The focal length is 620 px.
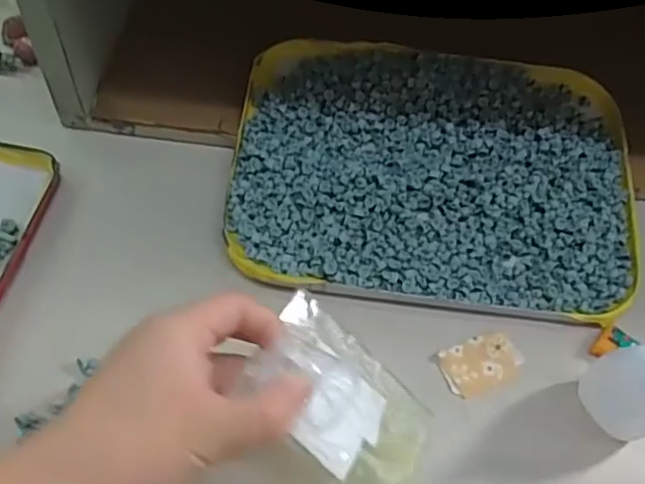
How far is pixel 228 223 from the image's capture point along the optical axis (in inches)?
15.85

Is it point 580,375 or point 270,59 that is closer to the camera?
point 580,375

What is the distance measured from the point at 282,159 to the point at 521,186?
164 mm

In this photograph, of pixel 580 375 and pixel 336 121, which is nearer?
pixel 580 375

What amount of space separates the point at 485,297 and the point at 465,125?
0.437 feet

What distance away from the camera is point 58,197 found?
16.41 inches

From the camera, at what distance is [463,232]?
414 mm

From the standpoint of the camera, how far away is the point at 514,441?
358mm

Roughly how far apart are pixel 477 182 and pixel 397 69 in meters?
0.11

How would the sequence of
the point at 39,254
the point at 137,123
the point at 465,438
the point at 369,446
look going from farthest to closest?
the point at 137,123, the point at 39,254, the point at 465,438, the point at 369,446

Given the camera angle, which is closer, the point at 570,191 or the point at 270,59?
the point at 570,191

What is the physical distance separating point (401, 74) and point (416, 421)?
256mm

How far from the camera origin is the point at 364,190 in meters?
0.41

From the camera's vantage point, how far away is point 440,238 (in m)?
0.41

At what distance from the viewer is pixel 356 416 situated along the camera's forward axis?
1.012 feet

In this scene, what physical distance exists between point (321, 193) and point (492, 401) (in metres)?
0.17

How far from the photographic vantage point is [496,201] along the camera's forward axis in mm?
420

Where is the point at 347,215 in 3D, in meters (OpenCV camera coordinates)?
(0.017, -0.017, 0.406)

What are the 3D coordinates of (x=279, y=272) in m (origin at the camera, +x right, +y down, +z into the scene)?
(-0.027, 0.019, 0.386)

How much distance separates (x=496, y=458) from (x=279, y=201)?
203 mm

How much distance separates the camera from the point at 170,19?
1.821ft

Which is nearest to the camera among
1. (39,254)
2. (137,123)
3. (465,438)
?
(465,438)

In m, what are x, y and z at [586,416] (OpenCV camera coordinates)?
(0.155, 0.102, 0.365)
